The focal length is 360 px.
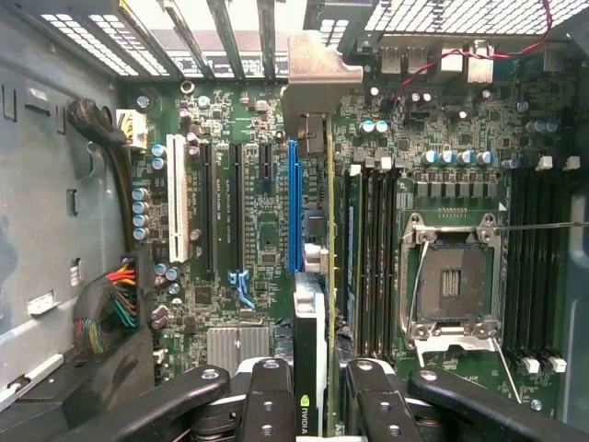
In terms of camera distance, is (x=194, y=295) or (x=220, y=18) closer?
(x=220, y=18)

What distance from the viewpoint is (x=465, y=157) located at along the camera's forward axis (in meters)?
0.25

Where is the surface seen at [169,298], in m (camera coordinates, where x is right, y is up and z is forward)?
(-0.090, -0.053, 0.261)

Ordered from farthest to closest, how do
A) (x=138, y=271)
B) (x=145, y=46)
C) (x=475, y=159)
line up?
(x=475, y=159) > (x=138, y=271) > (x=145, y=46)

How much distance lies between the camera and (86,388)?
164 millimetres

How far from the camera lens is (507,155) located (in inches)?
10.32

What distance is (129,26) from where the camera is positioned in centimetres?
16.6

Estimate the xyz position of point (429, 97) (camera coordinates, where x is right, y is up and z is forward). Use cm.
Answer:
(9.2, 8.6, 24.3)

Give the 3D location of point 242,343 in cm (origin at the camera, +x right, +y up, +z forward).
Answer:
(-3.7, -8.6, 26.3)

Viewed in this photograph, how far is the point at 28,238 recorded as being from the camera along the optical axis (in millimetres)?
162

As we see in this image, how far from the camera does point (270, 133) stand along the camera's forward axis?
10.02 inches

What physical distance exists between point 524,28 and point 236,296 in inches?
9.84

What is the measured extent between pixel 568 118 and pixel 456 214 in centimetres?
10.7

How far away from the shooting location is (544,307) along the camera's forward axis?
27.2 cm

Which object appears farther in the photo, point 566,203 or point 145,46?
point 566,203

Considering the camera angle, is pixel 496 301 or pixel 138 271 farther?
pixel 496 301

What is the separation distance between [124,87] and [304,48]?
17.5cm

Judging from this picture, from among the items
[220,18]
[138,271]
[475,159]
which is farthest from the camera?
[475,159]

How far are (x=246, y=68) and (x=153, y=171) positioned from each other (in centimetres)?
9.6

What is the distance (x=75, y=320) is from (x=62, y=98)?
0.12 metres

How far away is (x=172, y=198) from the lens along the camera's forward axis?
0.25m

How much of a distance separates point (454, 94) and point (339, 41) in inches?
4.62

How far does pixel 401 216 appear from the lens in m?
0.26
